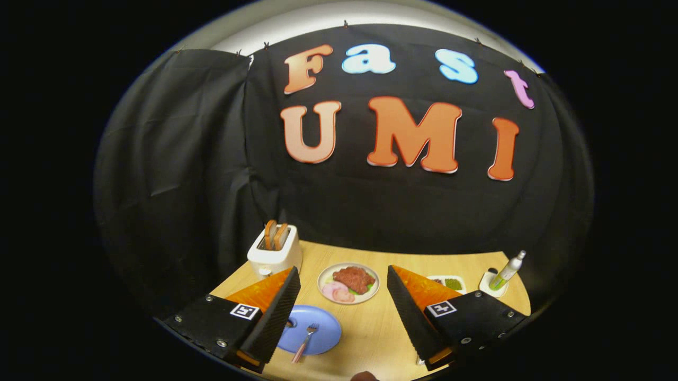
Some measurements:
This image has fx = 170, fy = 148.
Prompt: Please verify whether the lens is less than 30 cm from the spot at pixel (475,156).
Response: no

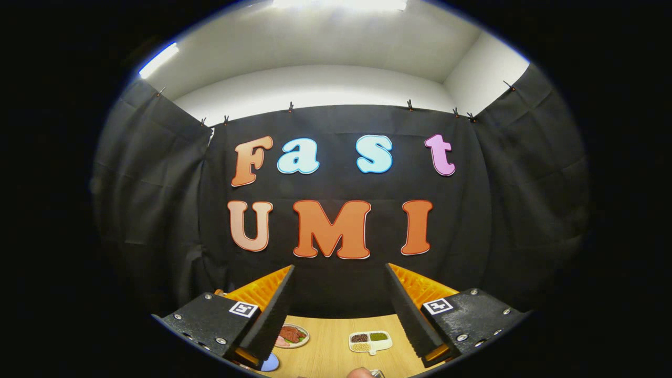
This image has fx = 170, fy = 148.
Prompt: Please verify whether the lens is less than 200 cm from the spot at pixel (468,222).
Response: yes

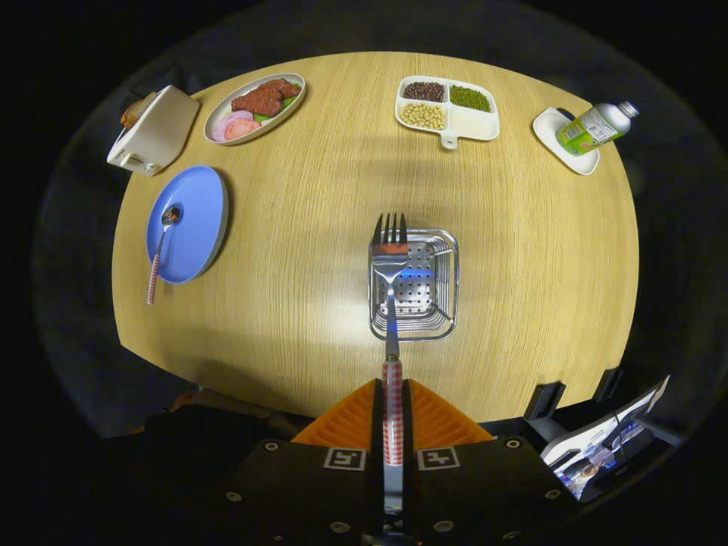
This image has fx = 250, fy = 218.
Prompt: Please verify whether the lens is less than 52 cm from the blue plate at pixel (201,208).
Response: yes

